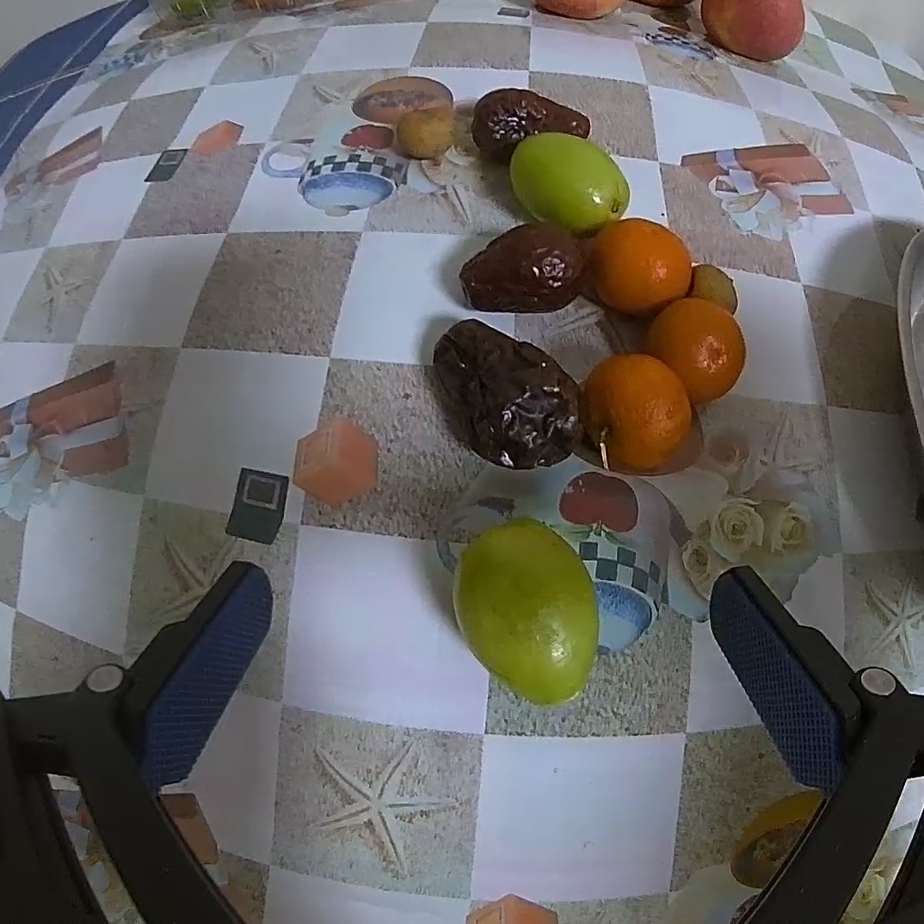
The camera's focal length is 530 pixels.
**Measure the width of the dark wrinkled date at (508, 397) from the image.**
around 1.4 in

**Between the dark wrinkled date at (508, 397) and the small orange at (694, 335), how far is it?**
around 2.6 in

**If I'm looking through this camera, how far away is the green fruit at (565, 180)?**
around 7.2 in

